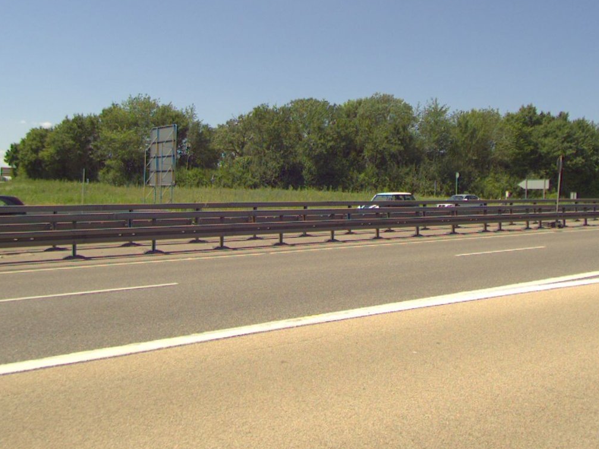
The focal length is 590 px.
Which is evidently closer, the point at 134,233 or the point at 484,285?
the point at 484,285

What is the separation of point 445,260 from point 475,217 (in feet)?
49.6

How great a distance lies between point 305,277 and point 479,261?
3.91m

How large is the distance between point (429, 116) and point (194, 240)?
68.6m

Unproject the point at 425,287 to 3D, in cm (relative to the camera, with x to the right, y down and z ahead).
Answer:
(168, 80, 806)

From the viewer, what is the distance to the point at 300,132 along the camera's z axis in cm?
7810

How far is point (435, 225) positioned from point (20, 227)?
572 inches

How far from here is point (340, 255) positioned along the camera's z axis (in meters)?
12.3

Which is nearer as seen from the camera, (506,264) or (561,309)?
(561,309)

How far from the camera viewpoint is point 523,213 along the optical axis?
2491 cm

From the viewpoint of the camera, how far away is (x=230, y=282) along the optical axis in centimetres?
858

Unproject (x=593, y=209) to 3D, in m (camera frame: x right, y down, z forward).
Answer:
(13.74, -0.72, 28.56)

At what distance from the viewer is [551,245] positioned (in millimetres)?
14109

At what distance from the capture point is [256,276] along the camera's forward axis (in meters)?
9.27

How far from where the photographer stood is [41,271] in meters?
10.1

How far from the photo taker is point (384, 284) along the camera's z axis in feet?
27.2

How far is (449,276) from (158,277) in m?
4.48

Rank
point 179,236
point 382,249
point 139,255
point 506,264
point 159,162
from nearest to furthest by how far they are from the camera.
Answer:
point 506,264, point 139,255, point 382,249, point 179,236, point 159,162

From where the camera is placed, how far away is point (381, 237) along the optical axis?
17.5m

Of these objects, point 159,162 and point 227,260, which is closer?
point 227,260

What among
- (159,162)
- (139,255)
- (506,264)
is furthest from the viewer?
(159,162)

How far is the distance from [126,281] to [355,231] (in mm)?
11280

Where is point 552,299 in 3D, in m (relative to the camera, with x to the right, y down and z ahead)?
(3.03, 0.86, 7.37)
